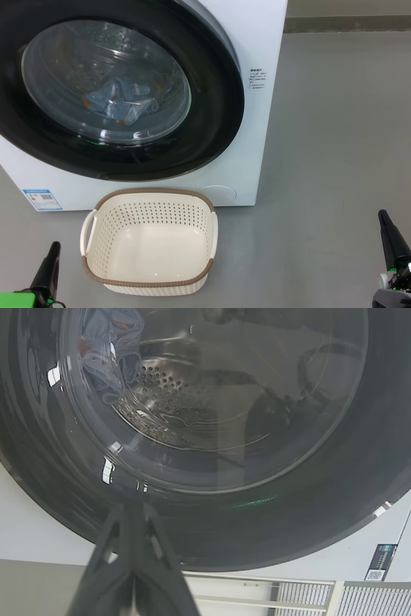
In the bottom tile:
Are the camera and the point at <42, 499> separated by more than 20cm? Yes
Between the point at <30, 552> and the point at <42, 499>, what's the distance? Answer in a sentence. The point at <30, 552> and the point at <42, 499> sit about 15.7cm from each other.
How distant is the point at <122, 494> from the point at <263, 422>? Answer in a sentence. In the real scene, the point at <263, 422> and the point at <122, 494> are separated by 17.0cm, point to point.
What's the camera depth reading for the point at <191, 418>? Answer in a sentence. The z-distance from the camera to the point at <191, 418> is 40.3cm.
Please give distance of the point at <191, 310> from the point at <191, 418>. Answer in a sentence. In the real scene, the point at <191, 310> and the point at <191, 418> are separated by 11.3cm, point to point.
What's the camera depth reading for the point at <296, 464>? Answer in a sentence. The distance between the lens and the point at <296, 464> is 39.0cm.
